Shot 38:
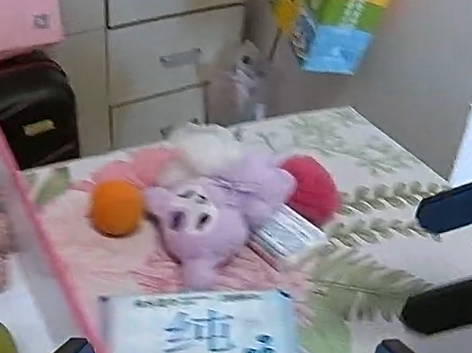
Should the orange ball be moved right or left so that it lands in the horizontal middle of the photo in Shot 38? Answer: Right
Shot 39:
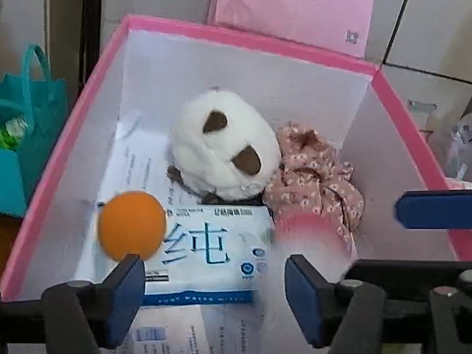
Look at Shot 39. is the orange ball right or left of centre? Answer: Left
